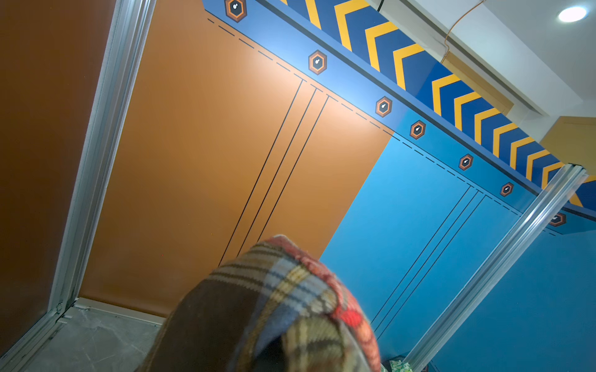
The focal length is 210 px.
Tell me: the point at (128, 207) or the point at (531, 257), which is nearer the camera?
The point at (128, 207)
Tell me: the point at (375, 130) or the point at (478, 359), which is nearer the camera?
The point at (375, 130)
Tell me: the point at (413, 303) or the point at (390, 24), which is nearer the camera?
The point at (390, 24)
